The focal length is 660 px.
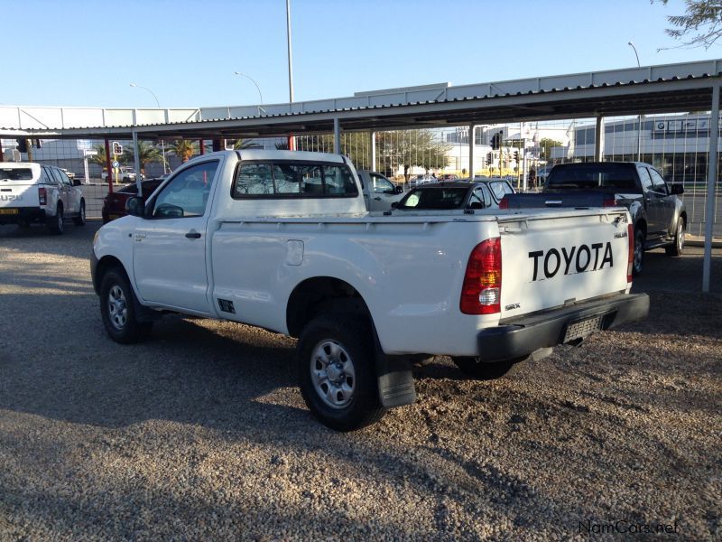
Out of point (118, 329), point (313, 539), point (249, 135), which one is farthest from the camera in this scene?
point (249, 135)

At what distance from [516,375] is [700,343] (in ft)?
7.78

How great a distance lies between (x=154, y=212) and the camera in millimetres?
6535

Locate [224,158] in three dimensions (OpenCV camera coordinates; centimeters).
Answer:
(-124, -102, 595)

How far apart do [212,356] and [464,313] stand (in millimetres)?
3574

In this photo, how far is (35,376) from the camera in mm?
6023

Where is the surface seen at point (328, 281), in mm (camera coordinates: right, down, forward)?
(-233, 75, 4777)

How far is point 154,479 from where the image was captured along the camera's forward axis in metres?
3.97

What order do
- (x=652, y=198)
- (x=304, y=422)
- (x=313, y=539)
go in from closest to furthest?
(x=313, y=539), (x=304, y=422), (x=652, y=198)

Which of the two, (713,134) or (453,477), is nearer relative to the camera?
(453,477)

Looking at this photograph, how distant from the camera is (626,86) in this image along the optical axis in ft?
32.6

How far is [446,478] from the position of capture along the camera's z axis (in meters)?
3.92

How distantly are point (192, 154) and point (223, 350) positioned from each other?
49647mm

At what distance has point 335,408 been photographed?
4652mm

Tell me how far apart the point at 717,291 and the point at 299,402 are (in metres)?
7.22

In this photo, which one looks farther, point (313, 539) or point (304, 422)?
point (304, 422)

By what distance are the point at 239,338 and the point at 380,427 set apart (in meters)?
3.08

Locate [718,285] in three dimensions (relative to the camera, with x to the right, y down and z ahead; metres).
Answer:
(5.47, 0.23, 10.05)

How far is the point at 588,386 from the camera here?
5555mm

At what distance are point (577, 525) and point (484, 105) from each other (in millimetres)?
9838

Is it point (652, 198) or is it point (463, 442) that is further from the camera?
point (652, 198)

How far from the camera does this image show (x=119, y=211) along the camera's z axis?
18266 mm

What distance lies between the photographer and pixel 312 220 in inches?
185
